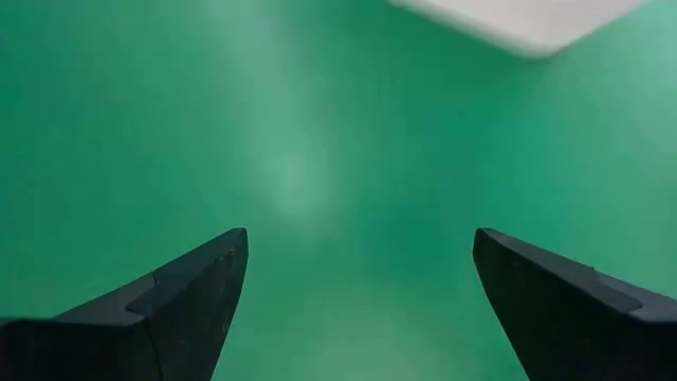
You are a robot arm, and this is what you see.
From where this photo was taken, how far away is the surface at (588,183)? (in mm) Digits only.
214
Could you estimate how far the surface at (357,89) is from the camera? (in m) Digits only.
0.221
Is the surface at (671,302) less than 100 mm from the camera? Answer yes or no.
Yes
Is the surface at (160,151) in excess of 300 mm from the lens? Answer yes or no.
No
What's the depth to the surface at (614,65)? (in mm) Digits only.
216
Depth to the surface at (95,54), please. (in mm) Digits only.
229
